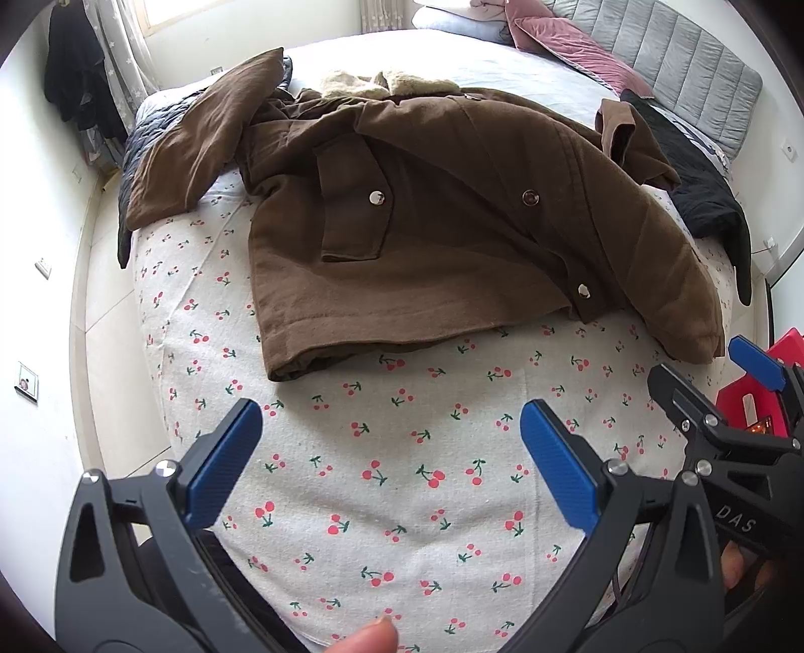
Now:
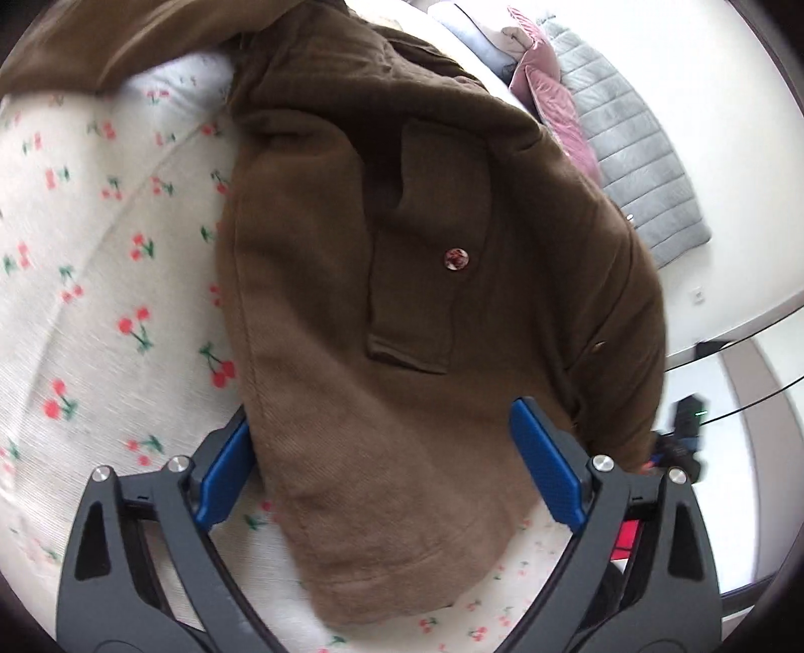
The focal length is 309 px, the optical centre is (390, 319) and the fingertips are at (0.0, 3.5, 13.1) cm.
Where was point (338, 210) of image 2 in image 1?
[288, 210]
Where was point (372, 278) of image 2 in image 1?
[325, 227]
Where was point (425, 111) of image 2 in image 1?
[315, 142]
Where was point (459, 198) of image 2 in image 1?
[353, 167]
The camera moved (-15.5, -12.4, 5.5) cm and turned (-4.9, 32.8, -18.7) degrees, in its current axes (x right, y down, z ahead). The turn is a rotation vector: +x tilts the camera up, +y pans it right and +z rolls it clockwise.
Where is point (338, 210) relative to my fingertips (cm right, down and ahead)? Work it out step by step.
Same point in image 1: (288, 210)
Lens distortion: small
With the camera's turn undone = (288, 210) rotated by (4.9, -32.8, 18.7) degrees = (80, 41)
Parallax in x = 80 - 338 = -258 px
Pixels from centre = 80 - 390 = -310 px
Depth = (focal length × move right - pixels from centre × move ahead) / parallax = (309 × (-15.5) - (-310) × 5.5) / (-258) = (-4789.5 - (-1705)) / (-258) = -3084.5 / (-258) = 12.0 cm
Right of the camera ≈ -2.2 cm
Down from the camera ≈ -4.4 cm
Offset = (right, down, depth) - fingertips = (-2.2, -4.4, 12.0) - (0.0, 3.5, 13.1) = (-2.2, -7.9, -1.1) cm
Between the fingers? no
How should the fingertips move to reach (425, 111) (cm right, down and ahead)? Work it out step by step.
Same point in image 1: (315, 142)
Lens distortion: too large to triangulate
Depth ≈ 11.7 cm
Right of the camera ≈ 1.6 cm
Down from the camera ≈ -9.4 cm
Offset = (right, down, depth) - fingertips = (1.6, -9.4, 11.7) - (0.0, 3.5, 13.1) = (1.6, -12.9, -1.4) cm
Between the fingers? no
